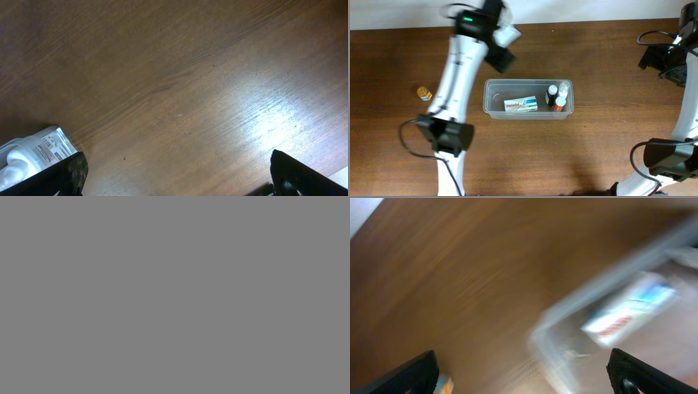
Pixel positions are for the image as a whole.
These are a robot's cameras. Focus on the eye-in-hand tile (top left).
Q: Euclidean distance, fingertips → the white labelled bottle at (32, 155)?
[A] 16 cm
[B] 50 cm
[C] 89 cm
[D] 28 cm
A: D
